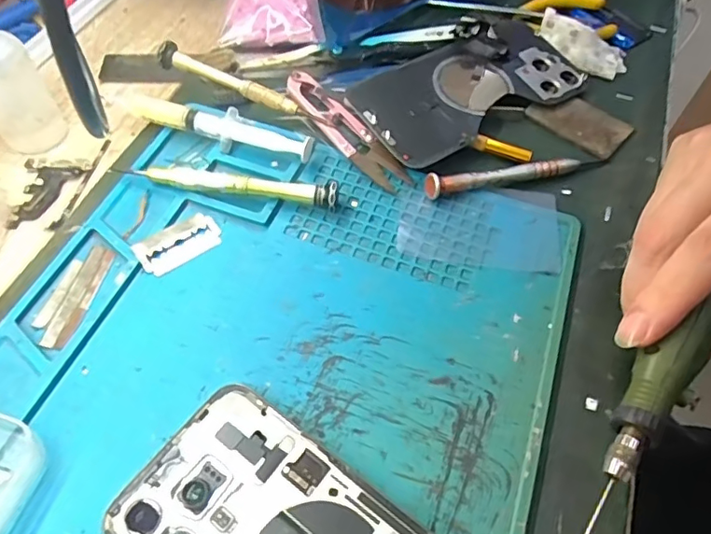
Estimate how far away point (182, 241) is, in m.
0.277
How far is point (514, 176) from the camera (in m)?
0.300
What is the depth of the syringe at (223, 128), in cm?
31.5
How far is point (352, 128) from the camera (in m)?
0.310
